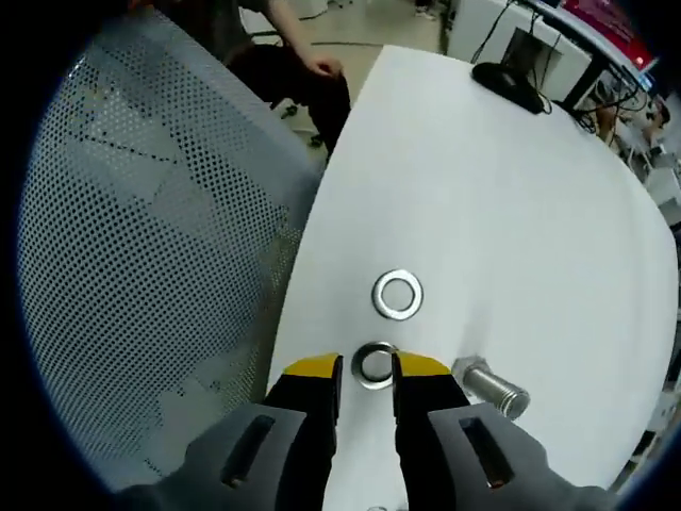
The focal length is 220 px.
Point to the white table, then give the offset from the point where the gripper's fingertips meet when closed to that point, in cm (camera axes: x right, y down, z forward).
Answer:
(500, 201), offset (12.0, -10.4, 3.9)

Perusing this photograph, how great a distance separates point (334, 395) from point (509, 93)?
36.9cm

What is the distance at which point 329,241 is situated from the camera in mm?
169

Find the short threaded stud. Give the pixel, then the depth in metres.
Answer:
(491, 385), 0.101 metres

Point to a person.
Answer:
(298, 64)

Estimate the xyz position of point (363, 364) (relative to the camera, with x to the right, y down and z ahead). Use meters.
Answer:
(0.007, 0.078, 0.148)

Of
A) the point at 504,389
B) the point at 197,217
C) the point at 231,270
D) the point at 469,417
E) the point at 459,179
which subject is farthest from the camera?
the point at 459,179

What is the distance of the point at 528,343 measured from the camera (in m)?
0.14

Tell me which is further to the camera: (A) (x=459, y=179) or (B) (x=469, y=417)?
(A) (x=459, y=179)

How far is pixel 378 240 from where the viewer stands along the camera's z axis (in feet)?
0.55

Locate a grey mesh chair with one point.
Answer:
[137, 246]

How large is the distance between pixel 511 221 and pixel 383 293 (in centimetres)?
13.1

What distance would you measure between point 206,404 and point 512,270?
281 mm

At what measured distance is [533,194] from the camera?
167 mm

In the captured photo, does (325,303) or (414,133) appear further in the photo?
(414,133)

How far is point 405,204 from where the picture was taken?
17.1cm

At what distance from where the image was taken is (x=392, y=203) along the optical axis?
0.17 meters

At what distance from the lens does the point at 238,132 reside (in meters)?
0.12

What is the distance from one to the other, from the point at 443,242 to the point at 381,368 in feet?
0.34

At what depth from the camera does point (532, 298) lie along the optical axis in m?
0.15

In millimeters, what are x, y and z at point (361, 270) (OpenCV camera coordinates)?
(6, 11, 162)
